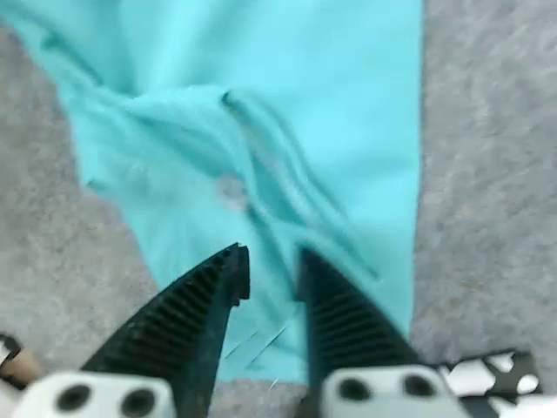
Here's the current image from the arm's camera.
> In this image, which is closer: the point at (280, 395) or the point at (165, 197)?
the point at (165, 197)
> In this image, which is closer: the point at (302, 116) or the point at (37, 288)?
the point at (302, 116)
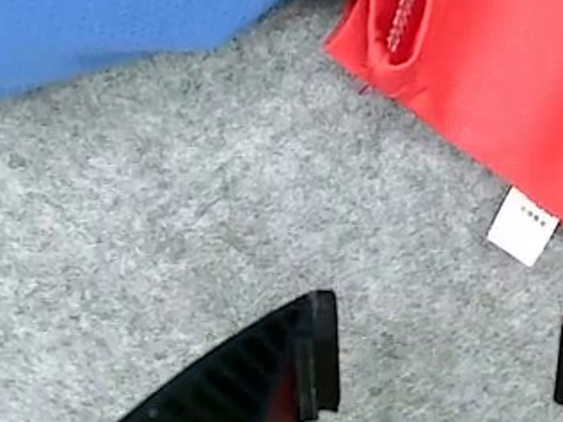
> In this image, which is closer: the point at (25, 75) or the point at (524, 272)?
the point at (25, 75)
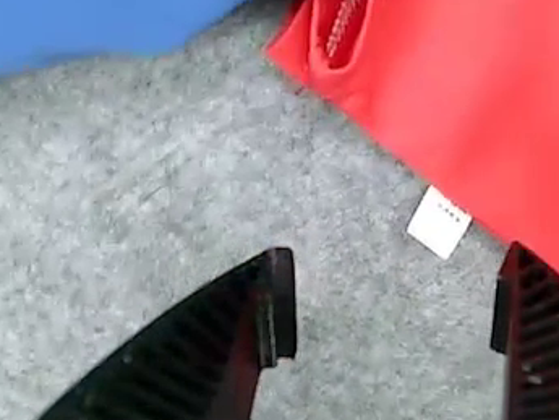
> In this image, which is closer: the point at (446, 216) or the point at (514, 44)?
the point at (514, 44)
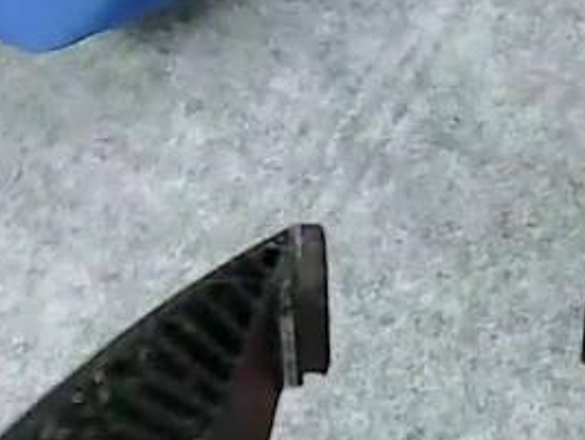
> In this image, which is closer: the point at (465, 240) or the point at (249, 298)?
the point at (249, 298)
